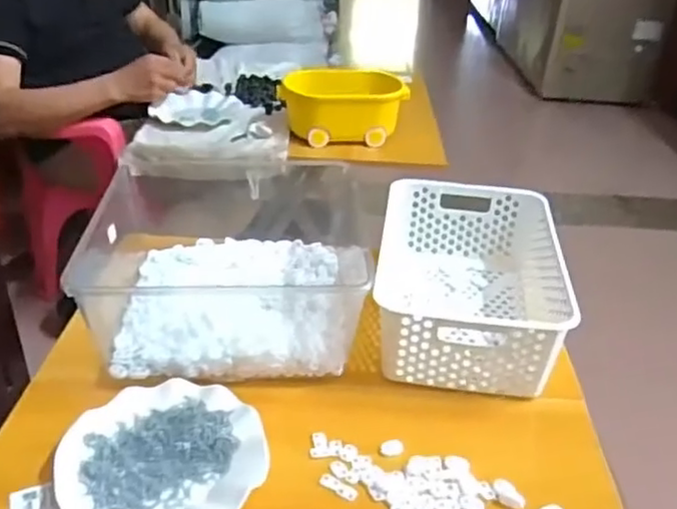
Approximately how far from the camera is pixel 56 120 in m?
1.299

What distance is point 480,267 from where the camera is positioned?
925mm

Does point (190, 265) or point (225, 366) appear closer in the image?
point (225, 366)

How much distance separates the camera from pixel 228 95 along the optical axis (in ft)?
4.694

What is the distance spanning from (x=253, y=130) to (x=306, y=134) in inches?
4.20

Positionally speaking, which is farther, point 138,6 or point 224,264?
point 138,6

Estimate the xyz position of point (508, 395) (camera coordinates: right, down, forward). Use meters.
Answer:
(0.185, 0.154, 0.729)

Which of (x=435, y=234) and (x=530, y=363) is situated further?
(x=435, y=234)

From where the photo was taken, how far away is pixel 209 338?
726 millimetres

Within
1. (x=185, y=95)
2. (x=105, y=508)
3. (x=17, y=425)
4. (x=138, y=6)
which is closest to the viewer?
(x=105, y=508)

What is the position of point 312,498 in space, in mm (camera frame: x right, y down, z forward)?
(-23, 222, 609)

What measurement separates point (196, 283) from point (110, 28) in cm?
89.3

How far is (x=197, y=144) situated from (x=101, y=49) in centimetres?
43.4

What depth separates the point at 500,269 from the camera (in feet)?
3.026

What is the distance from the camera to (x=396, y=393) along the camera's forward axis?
0.755 m

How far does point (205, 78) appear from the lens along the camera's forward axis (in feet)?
5.299

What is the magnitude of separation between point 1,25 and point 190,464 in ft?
3.527

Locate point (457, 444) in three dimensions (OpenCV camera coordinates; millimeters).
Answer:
(131, 210, 739)

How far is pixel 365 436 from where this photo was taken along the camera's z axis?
74.3cm

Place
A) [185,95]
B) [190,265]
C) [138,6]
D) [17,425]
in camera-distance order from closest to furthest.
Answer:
[17,425]
[190,265]
[185,95]
[138,6]

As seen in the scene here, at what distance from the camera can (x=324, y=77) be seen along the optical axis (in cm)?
127.5

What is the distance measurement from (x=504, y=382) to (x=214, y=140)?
2.530 feet

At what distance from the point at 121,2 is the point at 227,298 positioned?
100.6 centimetres
